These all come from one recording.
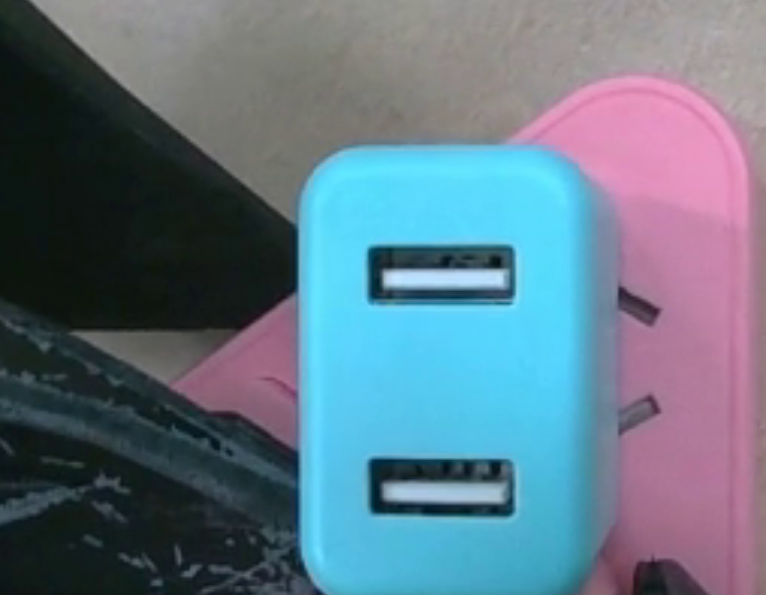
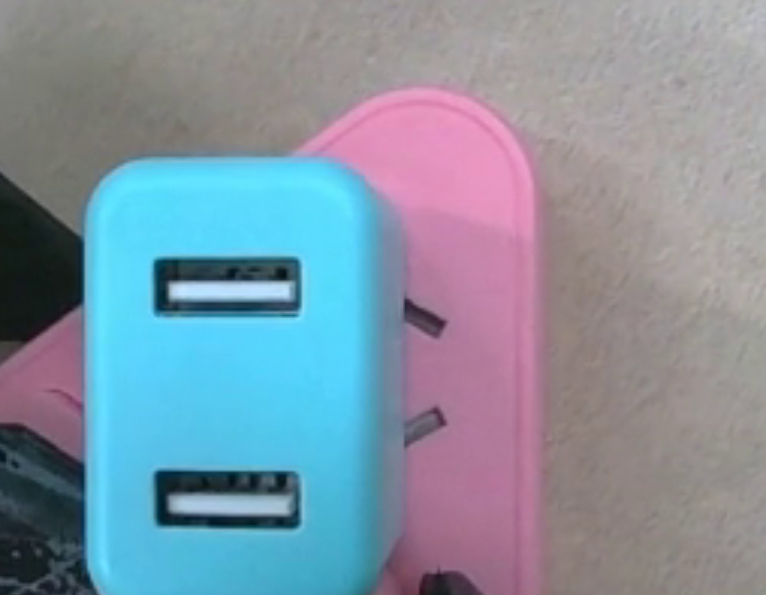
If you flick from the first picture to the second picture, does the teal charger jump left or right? left
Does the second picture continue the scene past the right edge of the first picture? yes
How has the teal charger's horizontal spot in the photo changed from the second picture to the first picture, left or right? right
